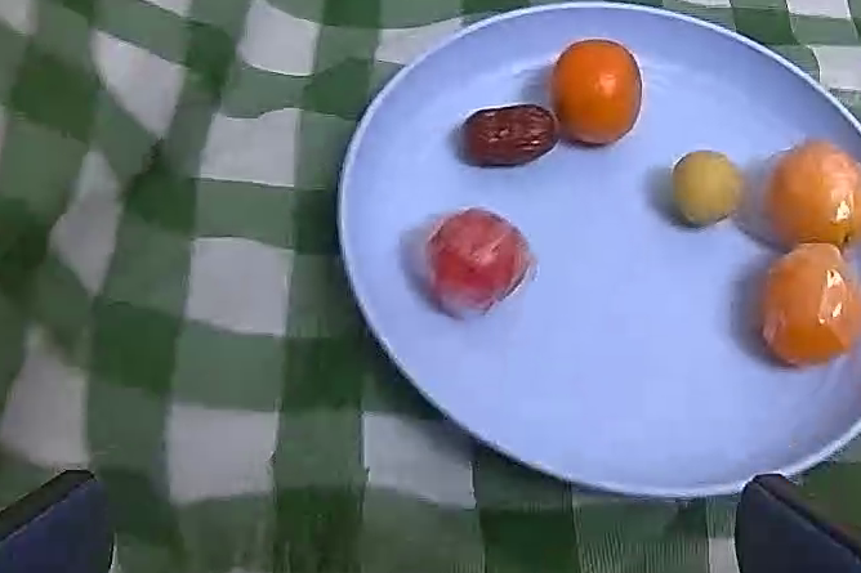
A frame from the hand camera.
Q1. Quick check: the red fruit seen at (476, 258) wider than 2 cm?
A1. Yes.

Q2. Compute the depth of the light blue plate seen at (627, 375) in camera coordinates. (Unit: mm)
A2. About 295 mm.

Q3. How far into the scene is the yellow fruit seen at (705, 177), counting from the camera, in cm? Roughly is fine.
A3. About 32 cm.

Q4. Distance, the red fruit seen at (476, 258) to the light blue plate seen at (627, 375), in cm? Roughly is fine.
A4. About 6 cm.

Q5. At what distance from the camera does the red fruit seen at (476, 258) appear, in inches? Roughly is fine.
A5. About 11 in.

